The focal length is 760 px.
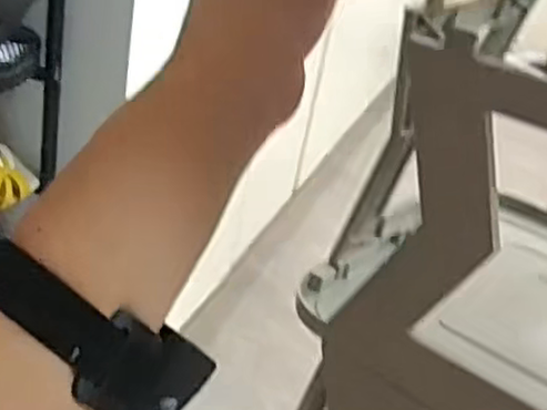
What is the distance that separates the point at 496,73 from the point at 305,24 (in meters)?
0.089

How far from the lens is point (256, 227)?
1560 mm

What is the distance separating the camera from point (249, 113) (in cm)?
29.1

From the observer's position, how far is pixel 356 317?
1.325ft

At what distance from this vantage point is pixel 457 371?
384 mm

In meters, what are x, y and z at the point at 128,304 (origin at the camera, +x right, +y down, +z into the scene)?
(-0.052, 0.036, 0.269)

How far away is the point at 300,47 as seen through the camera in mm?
297

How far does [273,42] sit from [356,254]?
22.2cm

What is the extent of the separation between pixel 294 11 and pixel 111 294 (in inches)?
4.86

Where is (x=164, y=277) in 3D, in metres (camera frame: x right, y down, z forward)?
(-0.041, 0.027, 0.283)

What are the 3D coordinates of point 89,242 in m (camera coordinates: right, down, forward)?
(-0.063, 0.013, 0.255)

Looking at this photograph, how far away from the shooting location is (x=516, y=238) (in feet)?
1.860

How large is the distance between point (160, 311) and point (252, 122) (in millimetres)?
80

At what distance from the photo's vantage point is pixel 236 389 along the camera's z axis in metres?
1.221

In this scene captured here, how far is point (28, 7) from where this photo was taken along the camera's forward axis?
0.802 meters

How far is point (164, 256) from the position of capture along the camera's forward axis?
10.98 inches
